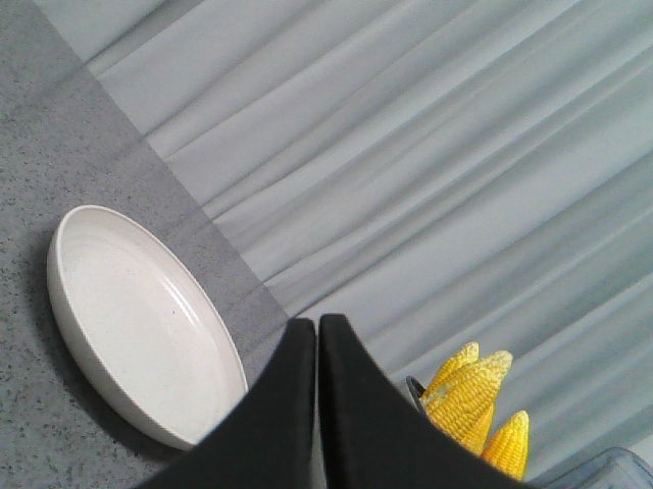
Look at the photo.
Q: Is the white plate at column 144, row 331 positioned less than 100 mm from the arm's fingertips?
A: No.
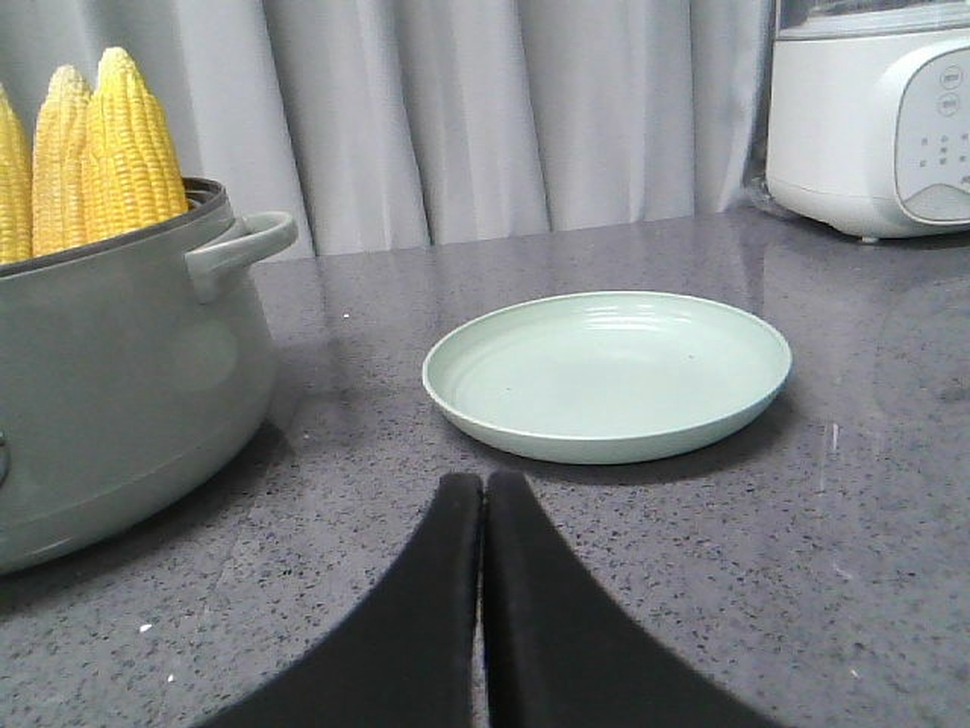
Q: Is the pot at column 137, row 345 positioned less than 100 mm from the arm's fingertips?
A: No.
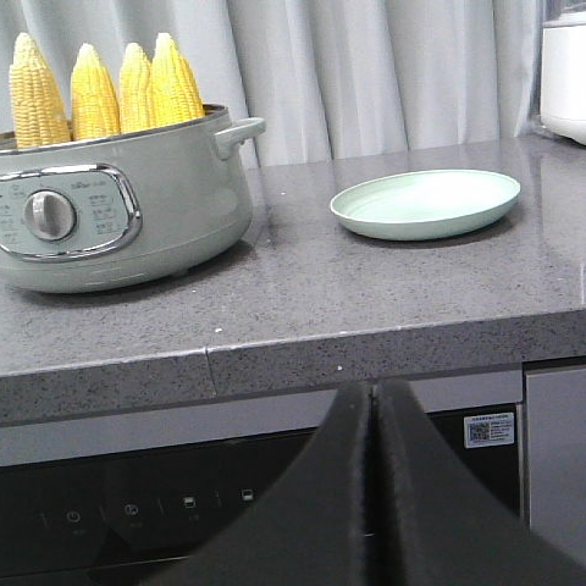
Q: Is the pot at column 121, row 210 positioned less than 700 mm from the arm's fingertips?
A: Yes.
